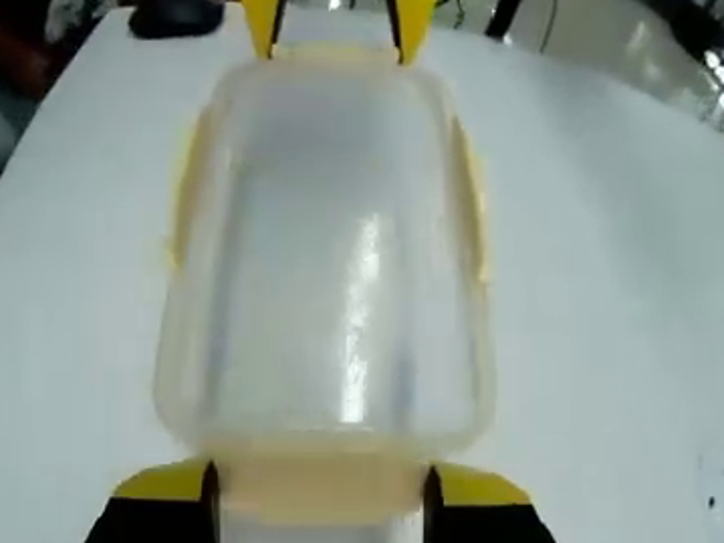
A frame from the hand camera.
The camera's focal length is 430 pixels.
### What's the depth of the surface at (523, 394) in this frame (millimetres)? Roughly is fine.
238

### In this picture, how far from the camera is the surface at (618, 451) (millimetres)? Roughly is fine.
230

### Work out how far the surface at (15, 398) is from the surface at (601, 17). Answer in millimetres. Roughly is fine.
3841

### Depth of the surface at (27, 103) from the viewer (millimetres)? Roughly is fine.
602

